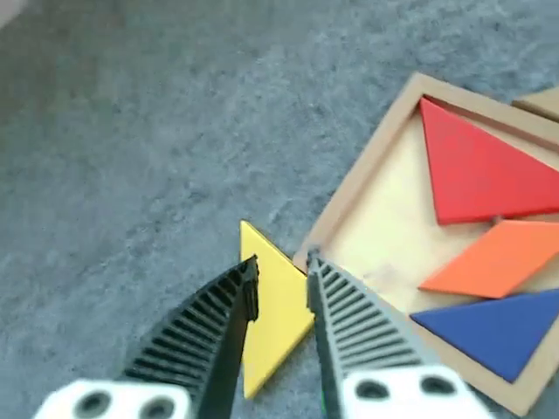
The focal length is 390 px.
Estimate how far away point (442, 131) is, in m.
0.194
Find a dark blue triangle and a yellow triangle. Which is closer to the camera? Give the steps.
Dark blue triangle: at (500, 332), depth ≈ 16.5 cm
Yellow triangle: at (284, 322), depth ≈ 20.1 cm
Compare the depths: 16.5 < 20.1
Closer to the camera: dark blue triangle
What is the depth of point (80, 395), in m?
0.071
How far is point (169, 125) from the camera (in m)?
0.271
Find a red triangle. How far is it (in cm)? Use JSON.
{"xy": [484, 179], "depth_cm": 18.1}
